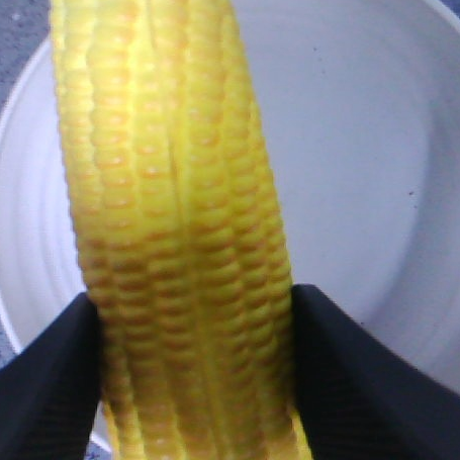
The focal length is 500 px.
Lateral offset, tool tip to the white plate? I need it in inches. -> 2.7 inches right
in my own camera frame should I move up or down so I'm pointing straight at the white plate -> Up
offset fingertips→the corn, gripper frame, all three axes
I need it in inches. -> 0.2 inches left; 1.4 inches up; 0.6 inches back
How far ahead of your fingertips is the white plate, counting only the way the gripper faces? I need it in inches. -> 2.5 inches
